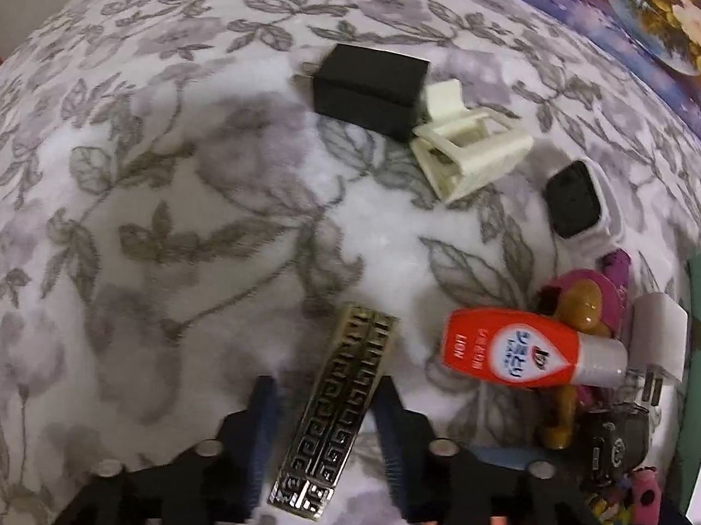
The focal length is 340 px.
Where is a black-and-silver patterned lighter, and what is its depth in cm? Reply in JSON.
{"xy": [315, 460], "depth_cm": 11.0}
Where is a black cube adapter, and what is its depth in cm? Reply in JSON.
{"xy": [370, 89], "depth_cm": 12.9}
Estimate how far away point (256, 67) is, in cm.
15.6
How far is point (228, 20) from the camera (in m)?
0.182
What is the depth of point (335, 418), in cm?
11.3
